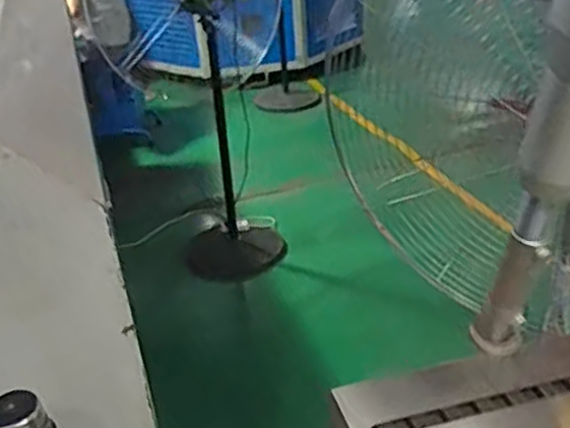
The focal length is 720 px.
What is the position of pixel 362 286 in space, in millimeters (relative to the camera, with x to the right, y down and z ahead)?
(280, 267, 2592)

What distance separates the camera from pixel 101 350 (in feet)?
3.282

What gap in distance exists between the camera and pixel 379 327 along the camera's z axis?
259.8 centimetres

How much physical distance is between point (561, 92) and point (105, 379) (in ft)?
2.445

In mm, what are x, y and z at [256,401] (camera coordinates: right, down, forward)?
(-106, 696, 2613)

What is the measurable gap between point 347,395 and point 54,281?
415 millimetres

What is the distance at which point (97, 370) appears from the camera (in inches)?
39.62

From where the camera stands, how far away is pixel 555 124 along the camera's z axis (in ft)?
1.728

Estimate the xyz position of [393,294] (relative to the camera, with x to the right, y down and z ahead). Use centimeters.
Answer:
(39.2, 29.5, 258.0)

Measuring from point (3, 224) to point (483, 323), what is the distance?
0.594 meters

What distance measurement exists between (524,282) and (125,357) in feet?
1.934

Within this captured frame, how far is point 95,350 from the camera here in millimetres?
998

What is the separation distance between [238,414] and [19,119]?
156.7 cm

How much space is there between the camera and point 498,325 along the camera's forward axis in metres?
0.690

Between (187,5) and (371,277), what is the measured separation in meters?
1.146

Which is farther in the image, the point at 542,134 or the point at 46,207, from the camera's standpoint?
the point at 46,207

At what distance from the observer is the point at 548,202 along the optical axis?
0.576 meters

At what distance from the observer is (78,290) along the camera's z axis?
0.958 metres

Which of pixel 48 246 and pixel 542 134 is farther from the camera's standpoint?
pixel 48 246

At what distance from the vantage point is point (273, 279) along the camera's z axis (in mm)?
2765
